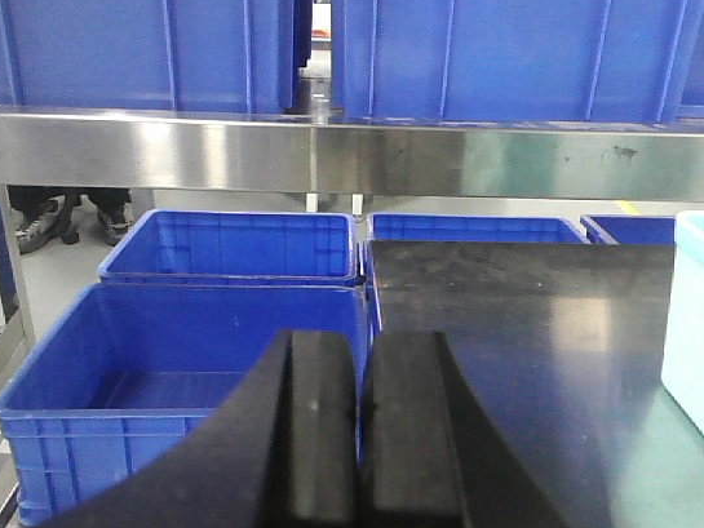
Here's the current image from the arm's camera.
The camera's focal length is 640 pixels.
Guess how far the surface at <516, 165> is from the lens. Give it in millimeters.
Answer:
About 527 millimeters
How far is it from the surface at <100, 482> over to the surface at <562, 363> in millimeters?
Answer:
About 639 millimeters
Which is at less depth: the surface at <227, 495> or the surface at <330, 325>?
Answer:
The surface at <227, 495>
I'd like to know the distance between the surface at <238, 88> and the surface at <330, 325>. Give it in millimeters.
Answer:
About 622 millimeters
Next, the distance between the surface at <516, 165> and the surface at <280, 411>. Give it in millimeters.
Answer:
About 470 millimeters
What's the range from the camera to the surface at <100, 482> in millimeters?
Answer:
About 820 millimeters
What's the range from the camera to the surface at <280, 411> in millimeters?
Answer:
About 92 millimeters
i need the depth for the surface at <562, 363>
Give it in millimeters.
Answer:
About 427 millimeters
